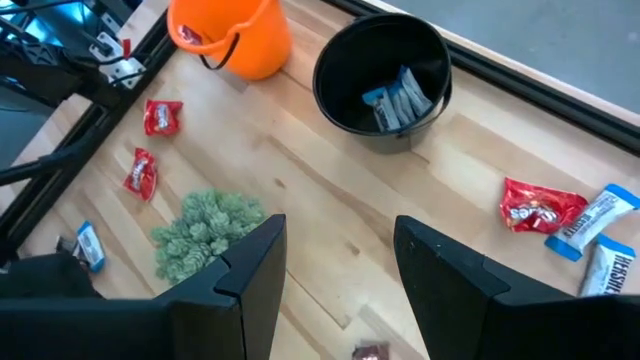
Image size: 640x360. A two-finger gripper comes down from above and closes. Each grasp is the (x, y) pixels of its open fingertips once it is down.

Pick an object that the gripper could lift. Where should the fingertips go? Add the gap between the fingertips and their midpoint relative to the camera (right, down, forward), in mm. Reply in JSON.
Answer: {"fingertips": [[160, 98], [163, 140]], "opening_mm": 89, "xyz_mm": [-283, -106, 586]}

